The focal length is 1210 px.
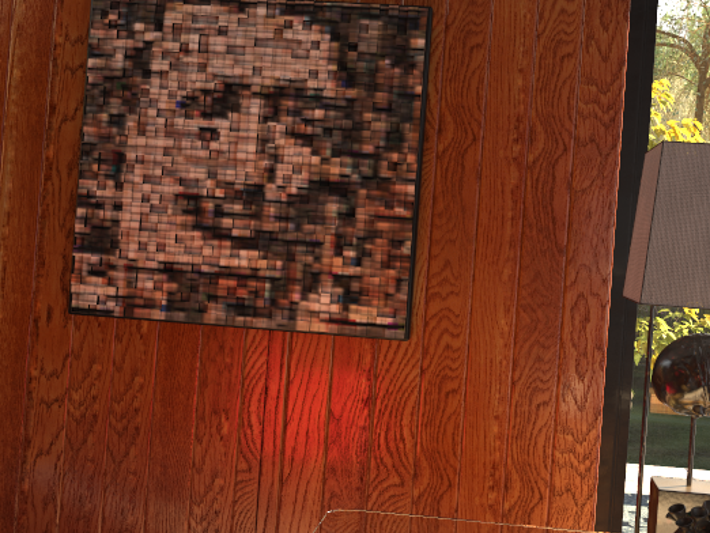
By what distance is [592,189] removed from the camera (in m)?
3.11

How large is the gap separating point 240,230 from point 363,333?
42 cm

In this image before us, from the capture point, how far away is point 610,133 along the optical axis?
122 inches

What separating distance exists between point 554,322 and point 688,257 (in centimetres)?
117

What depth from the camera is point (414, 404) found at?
125 inches

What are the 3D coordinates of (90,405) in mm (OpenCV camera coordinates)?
(-713, 375, 3294)

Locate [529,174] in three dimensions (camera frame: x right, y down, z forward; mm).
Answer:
(456, -240, 3130)

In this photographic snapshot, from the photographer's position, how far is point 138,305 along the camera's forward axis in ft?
10.5

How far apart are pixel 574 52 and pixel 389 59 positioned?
0.48 m

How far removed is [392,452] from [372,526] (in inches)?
36.9

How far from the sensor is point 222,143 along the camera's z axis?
317 cm

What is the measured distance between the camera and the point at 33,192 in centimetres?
330

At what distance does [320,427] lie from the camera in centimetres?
321

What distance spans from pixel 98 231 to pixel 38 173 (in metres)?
0.26

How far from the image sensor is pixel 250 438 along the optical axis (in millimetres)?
3237

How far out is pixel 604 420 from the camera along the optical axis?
318 cm

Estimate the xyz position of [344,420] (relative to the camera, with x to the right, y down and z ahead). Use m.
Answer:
(-0.03, 0.41, 3.20)

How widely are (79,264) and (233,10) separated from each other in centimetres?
79
